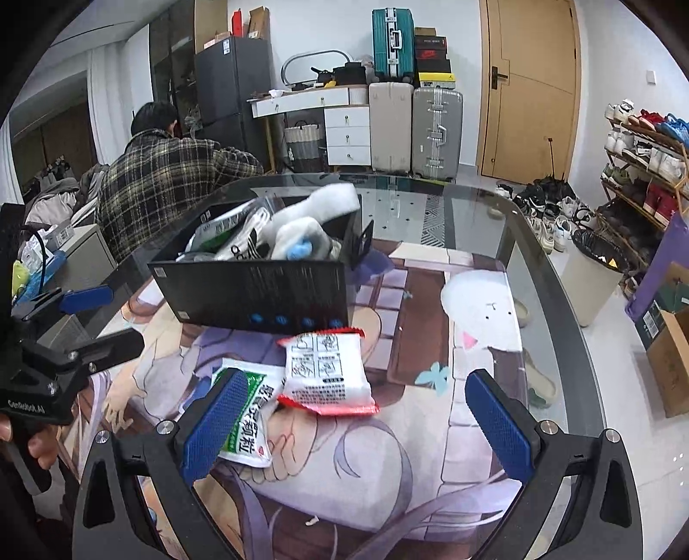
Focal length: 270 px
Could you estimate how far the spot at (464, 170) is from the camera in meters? approximately 1.995 meters
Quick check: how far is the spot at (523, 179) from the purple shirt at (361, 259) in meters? I don't see any purple shirt in this image.
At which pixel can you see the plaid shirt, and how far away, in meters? (164, 189), 0.614 meters
